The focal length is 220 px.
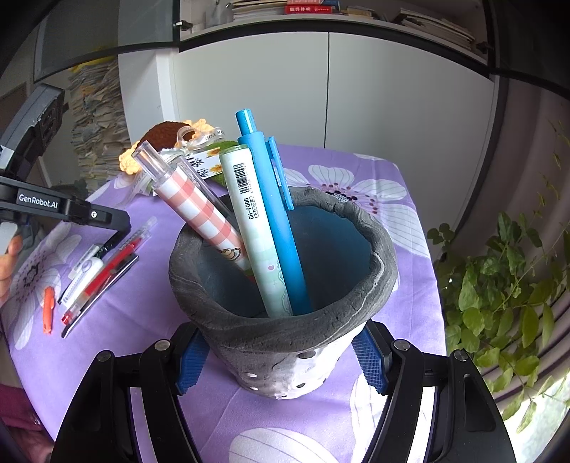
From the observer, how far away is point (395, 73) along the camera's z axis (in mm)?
400

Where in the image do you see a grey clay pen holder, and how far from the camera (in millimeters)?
(285, 342), 47 millimeters

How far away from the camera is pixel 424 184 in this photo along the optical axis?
58.6 cm

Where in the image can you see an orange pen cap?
(48, 310)

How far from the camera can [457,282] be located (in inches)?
13.37

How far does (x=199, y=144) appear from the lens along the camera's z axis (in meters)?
0.334

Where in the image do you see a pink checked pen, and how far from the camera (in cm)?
[199,206], 6.0 cm

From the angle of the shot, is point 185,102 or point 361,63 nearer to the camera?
point 361,63

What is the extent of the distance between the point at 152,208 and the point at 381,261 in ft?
0.980

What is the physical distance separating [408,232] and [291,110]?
52.0cm

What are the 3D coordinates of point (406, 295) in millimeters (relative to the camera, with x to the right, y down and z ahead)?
(104, 44, 162)

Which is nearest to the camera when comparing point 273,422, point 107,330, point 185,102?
point 273,422

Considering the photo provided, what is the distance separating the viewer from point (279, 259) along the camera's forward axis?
8.4 centimetres

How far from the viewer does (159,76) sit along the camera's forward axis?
0.484 meters

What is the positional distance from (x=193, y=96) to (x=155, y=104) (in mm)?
144

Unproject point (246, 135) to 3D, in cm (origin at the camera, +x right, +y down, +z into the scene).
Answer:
(-1.3, -3.8, 7.1)

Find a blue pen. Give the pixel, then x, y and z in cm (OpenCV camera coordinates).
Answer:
(274, 213), at (-0.3, -1.1, 7.9)

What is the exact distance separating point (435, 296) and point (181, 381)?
19.6 cm

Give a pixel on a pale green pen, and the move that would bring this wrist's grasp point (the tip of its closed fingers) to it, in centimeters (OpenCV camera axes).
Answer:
(254, 228), offset (-1.0, -4.1, -6.0)

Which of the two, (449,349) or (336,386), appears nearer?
(336,386)

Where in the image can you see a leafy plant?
[505, 295]

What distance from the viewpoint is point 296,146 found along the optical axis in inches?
16.97

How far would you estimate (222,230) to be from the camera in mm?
69
